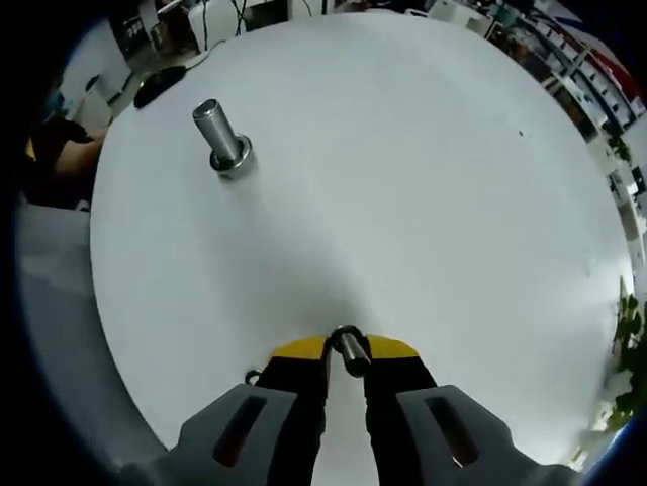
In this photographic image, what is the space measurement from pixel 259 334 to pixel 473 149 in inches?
9.80

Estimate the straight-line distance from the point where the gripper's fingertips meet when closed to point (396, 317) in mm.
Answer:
27

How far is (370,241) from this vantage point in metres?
0.14

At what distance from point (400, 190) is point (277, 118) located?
12.8 cm

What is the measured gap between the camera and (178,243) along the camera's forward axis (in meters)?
0.14

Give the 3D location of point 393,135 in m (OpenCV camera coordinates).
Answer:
(0.049, -0.094, 0.167)

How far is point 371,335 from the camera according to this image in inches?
4.11

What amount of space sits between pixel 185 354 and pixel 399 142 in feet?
0.80

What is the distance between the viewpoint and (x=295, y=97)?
0.581ft

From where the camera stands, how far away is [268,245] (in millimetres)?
138

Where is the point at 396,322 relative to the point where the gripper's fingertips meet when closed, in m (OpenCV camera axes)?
(0.026, -0.004, 0.001)

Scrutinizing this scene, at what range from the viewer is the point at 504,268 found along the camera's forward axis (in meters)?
0.14

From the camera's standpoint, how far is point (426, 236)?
0.14 metres

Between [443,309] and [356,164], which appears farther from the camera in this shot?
[356,164]

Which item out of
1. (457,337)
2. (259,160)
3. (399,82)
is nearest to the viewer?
(457,337)

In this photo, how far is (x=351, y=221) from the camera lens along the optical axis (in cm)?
14.5

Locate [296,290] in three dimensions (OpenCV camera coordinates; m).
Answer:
(-0.026, 0.030, 0.131)

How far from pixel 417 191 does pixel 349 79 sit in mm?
156

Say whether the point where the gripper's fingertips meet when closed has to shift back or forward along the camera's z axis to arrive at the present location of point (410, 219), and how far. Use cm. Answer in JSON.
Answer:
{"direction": "forward", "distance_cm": 1.9}

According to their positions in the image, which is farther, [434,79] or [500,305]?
[434,79]

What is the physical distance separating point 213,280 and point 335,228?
0.09m

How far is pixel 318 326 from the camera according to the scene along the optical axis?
126 millimetres

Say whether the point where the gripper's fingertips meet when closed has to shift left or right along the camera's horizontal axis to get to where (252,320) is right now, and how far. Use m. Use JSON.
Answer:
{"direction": "left", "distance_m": 0.067}

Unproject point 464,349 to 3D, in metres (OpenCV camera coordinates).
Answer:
(0.093, 0.079, 0.123)

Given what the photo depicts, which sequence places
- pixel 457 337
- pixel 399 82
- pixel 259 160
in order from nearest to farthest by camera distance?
pixel 457 337 → pixel 259 160 → pixel 399 82

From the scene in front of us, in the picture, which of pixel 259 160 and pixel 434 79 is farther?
pixel 434 79

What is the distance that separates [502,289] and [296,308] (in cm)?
16.3
